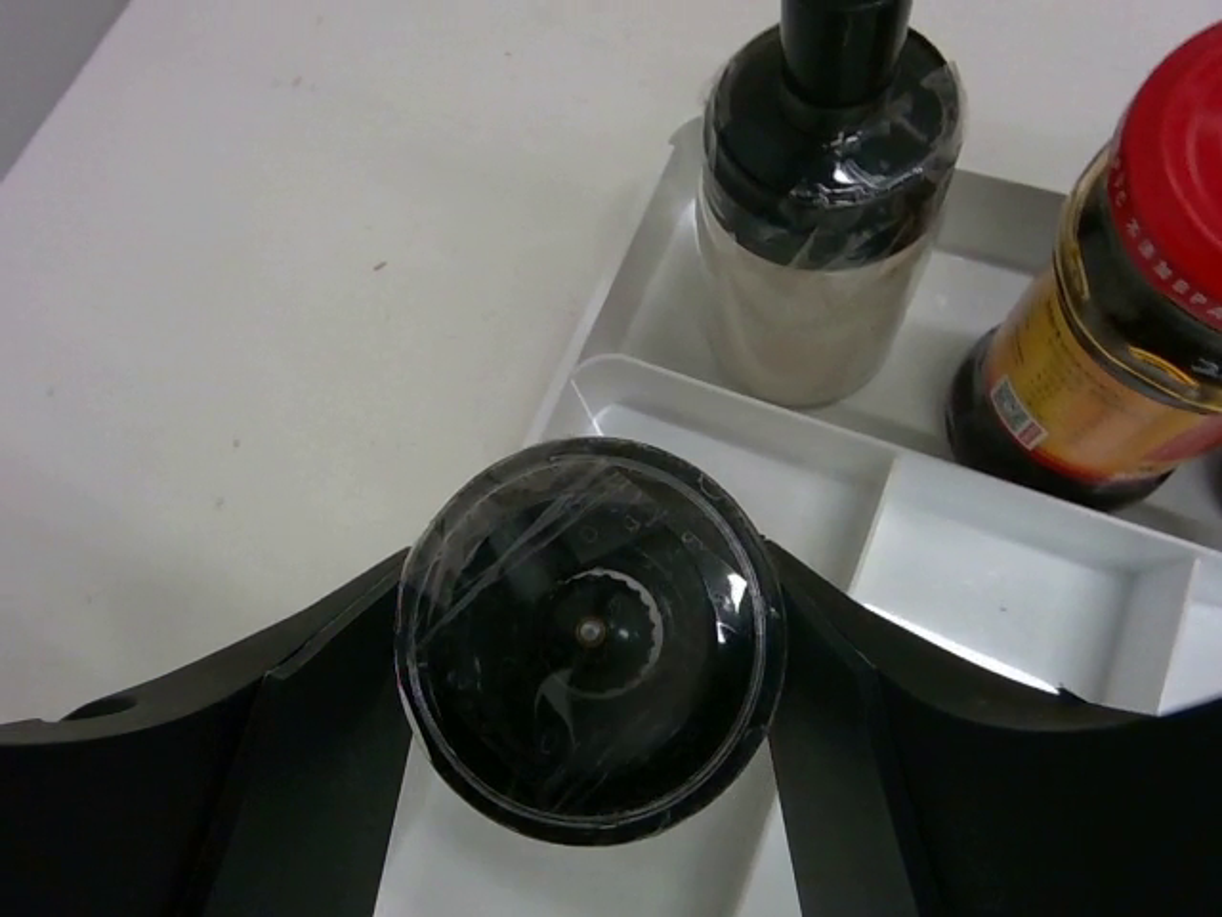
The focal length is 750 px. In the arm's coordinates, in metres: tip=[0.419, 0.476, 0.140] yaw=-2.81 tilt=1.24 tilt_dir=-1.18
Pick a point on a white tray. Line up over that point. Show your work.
White tray: pixel (1045, 591)
Where the gripper would land: (589, 562)
Error right in the picture ≈ 0.120 m
Error up in the picture ≈ 0.008 m (measured parallel to the ground, though from here the point appears below the landing spot)
Picture right, in the arm's axes = (cos(yaw), sin(yaw)) = (cos(-2.81), sin(-2.81)) = (-0.946, -0.326)
Picture up, in the arm's axes = (-sin(yaw), cos(yaw)) = (0.326, -0.946)
Move = error right × picture right + error up × picture up = 0.120 × (-0.946, -0.326) + 0.008 × (0.326, -0.946) = (-0.111, -0.047) m
New position = tip + move = (0.419, 0.476) + (-0.111, -0.047) = (0.308, 0.429) m
Distance to move = √((-0.111)² + (-0.047)²) = 0.121 m
Lined up before moving (within 0.02 m)? 0.121 ≥ 0.02, so no
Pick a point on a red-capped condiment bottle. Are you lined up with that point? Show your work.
Red-capped condiment bottle: pixel (1079, 402)
Where the gripper would land: (589, 562)
Error right in the picture ≈ 0.108 m
Error up in the picture ≈ 0.038 m
Picture right, in the arm's axes = (cos(yaw), sin(yaw)) = (cos(-2.81), sin(-2.81)) = (-0.946, -0.326)
Picture up, in the arm's axes = (-sin(yaw), cos(yaw)) = (0.326, -0.946)
Move = error right × picture right + error up × picture up = 0.108 × (-0.946, -0.326) + 0.038 × (0.326, -0.946) = (-0.090, -0.071) m
New position = tip + move = (0.419, 0.476) + (-0.090, -0.071) = (0.329, 0.405) m
Distance to move = √((-0.090)² + (-0.071)²) = 0.115 m
Lined up (within 0.02 m)? 0.115 ≥ 0.02, so no
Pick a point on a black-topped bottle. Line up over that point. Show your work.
Black-topped bottle: pixel (833, 115)
Where the gripper would land: (589, 562)
Error right in the picture ≈ 0.055 m
Error up in the picture ≈ 0.087 m
Picture right, in the arm's axes = (cos(yaw), sin(yaw)) = (cos(-2.81), sin(-2.81)) = (-0.946, -0.326)
Picture up, in the arm's axes = (-sin(yaw), cos(yaw)) = (0.326, -0.946)
Move = error right × picture right + error up × picture up = 0.055 × (-0.946, -0.326) + 0.087 × (0.326, -0.946) = (-0.024, -0.100) m
New position = tip + move = (0.419, 0.476) + (-0.024, -0.100) = (0.395, 0.376) m
Distance to move = √((-0.024)² + (-0.100)²) = 0.103 m
Lined up before moving (within 0.02 m)? 0.103 ≥ 0.02, so no
